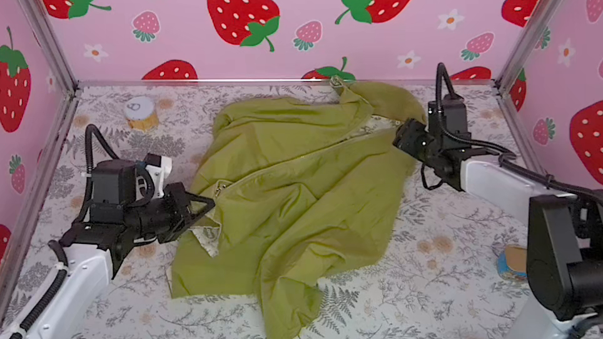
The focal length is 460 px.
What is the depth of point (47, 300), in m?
0.498
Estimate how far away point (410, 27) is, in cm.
114.5
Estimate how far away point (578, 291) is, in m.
0.491
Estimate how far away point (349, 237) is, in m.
0.937
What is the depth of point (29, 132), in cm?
102.9
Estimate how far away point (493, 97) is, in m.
1.222
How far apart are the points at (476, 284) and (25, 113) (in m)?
1.039
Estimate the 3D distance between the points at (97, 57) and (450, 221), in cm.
95.6
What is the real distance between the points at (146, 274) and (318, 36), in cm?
69.4
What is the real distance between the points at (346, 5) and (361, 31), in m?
0.086
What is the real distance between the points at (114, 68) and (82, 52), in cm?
8.9
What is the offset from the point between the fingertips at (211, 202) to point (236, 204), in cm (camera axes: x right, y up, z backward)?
4.3, -1.1, -4.6
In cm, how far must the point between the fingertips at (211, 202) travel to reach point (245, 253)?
14.7
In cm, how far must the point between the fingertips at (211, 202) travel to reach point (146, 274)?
22.4
